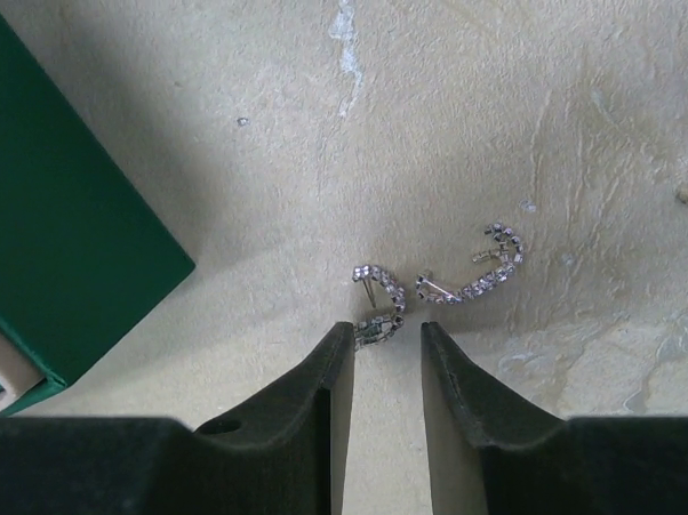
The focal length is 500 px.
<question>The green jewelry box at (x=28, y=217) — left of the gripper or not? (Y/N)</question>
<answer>Y</answer>
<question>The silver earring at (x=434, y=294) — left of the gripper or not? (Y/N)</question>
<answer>N</answer>
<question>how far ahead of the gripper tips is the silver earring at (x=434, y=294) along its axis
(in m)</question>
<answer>0.009</answer>
